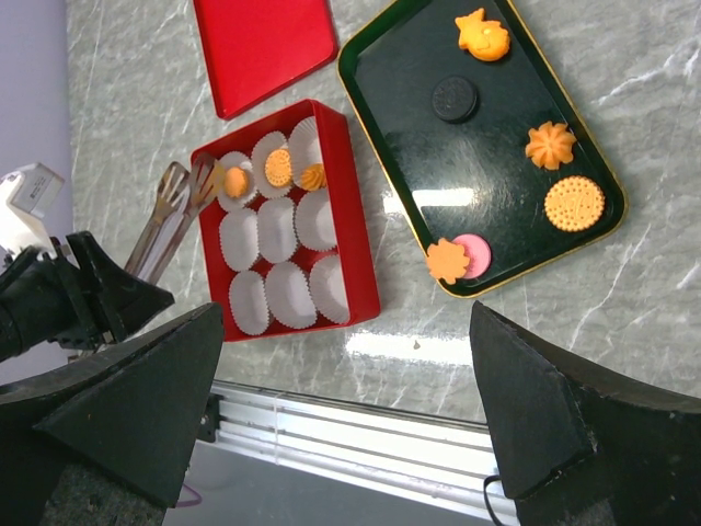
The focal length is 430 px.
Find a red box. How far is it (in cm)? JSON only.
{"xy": [336, 152], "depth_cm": 47.2}
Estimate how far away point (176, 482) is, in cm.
11.3
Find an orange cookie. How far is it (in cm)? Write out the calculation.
Position in the image: (575, 199)
Edge pixels: (554, 224), (595, 183)
Size in pixels = √((595 - 554)² + (224 - 183)²) = 58 px
Real size ≈ 4.8 cm
Distance from the camera = focal length × real size / size in pixels = 430 × 4.8 / 58 = 35.6 cm
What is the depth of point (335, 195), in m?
0.453
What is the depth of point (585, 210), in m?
0.375
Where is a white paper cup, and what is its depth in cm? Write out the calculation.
Position in the image: (292, 309)
Edge pixels: (279, 264), (298, 328)
Size in pixels = √((298 - 279)² + (328 - 264)²) = 67 px
Real size ≈ 8.2 cm
Distance from the camera = focal length × real size / size in pixels = 430 × 8.2 / 67 = 52.6 cm
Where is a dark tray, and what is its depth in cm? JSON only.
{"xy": [392, 65], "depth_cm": 47.4}
